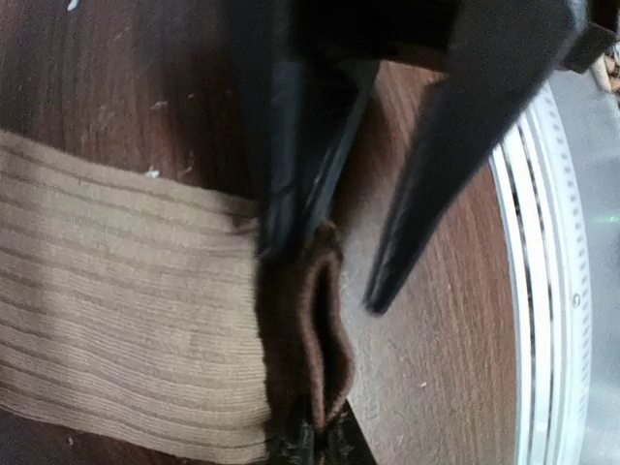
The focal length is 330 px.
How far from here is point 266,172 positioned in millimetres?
72

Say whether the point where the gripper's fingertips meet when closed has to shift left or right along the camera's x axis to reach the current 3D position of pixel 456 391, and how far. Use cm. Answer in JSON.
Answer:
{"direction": "right", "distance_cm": 6.2}

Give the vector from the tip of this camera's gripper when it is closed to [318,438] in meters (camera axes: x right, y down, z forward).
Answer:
(-0.001, -0.003, -0.020)

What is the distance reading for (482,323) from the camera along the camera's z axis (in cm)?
14.1

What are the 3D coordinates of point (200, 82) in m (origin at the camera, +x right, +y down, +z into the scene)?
(-0.038, -0.051, 0.092)

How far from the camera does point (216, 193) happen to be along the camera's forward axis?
0.091 m

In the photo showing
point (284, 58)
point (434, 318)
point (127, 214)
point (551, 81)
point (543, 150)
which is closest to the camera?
point (284, 58)

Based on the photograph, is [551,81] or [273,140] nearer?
[273,140]

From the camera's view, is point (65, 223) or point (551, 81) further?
point (551, 81)

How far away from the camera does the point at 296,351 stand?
0.090 m

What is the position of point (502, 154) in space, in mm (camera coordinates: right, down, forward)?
(104, -50, 160)

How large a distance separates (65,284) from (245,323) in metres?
0.053

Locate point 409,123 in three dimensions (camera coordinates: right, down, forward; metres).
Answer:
(0.039, -0.051, 0.129)

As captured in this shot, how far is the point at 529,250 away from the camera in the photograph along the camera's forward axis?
16.5 cm

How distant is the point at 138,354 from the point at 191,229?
38mm

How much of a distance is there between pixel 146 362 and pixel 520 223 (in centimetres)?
18.9

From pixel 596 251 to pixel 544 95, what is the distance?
0.475 ft

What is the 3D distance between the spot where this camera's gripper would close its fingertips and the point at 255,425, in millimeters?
21

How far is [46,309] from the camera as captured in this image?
0.066 metres

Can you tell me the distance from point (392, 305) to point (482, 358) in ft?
0.221

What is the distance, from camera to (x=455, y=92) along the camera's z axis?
47 mm

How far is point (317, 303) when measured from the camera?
9.2 centimetres

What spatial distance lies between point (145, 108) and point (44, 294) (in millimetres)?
62

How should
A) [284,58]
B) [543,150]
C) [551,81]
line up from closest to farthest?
[284,58]
[543,150]
[551,81]

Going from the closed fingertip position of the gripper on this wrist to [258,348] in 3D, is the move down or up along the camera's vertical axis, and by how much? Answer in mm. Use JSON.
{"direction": "up", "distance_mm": 22}

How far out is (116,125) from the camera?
8.0 centimetres
